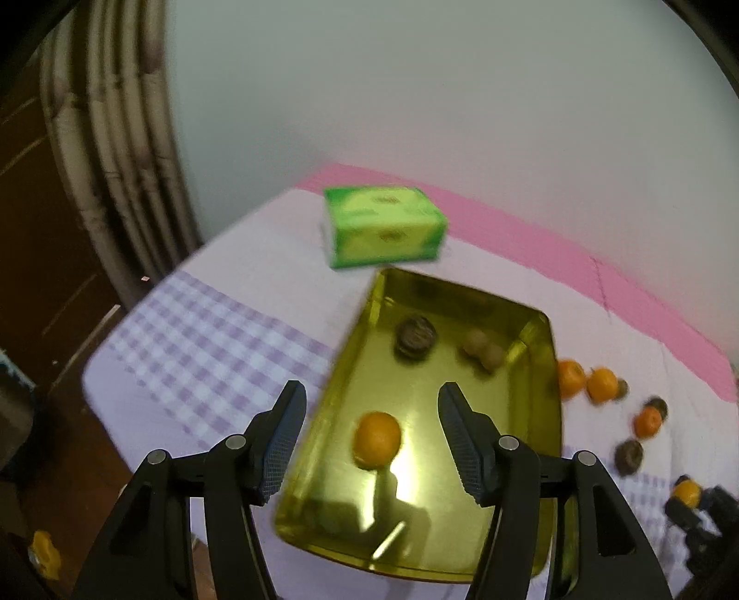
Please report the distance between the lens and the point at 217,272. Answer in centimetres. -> about 30.6 centimeters
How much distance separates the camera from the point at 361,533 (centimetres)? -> about 15.3 centimeters
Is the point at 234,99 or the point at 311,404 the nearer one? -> the point at 311,404
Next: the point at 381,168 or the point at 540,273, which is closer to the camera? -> the point at 540,273
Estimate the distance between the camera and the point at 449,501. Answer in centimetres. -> about 17.2 centimeters
